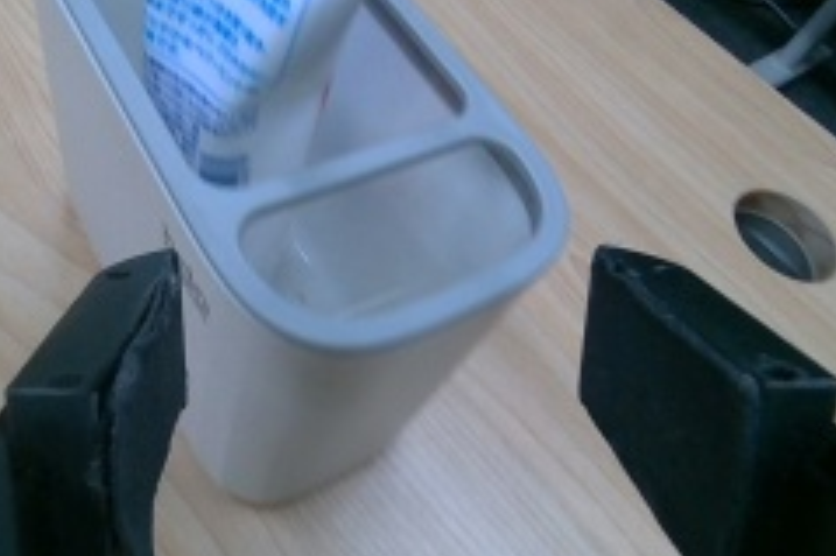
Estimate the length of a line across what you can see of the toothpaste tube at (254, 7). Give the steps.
Physical size ≈ 4.5 cm
Endpoints: (149, 4), (355, 11)
Size in pixels = √((355 − 149)² + (11 − 4)²) = 206 px
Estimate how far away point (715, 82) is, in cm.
38.5
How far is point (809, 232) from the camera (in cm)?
34.5
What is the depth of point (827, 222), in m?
0.34
